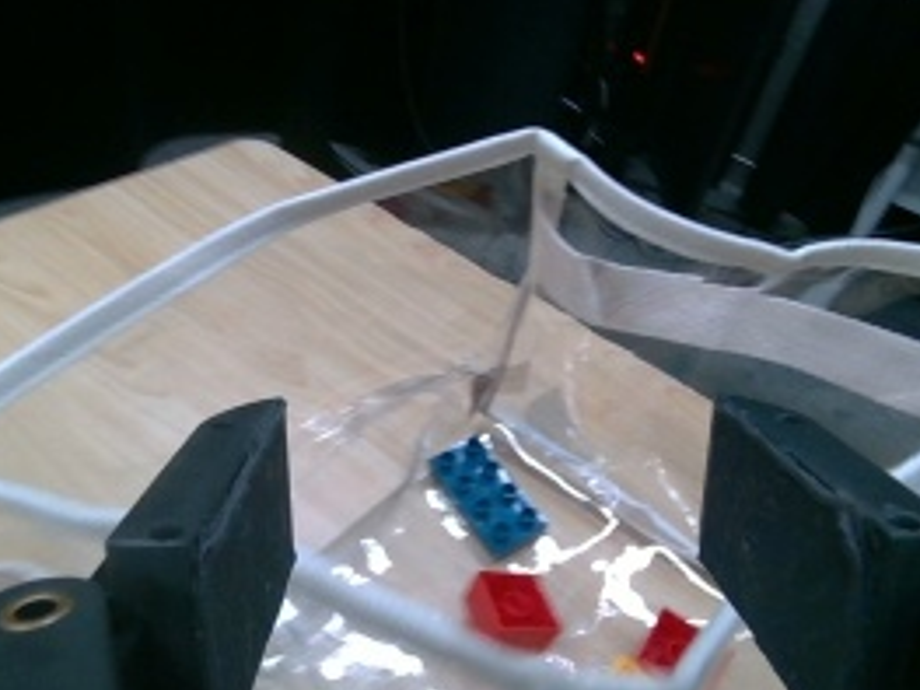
- How wide does the hand have to open to take the small dark blue plastic brick near (501, 516)?
- ~28 millimetres
- Tell me the distance from the viewpoint to the small dark blue plastic brick near (501, 516).
- ~377 millimetres
- longest dimension the small dark blue plastic brick near (501, 516)
- ~62 millimetres
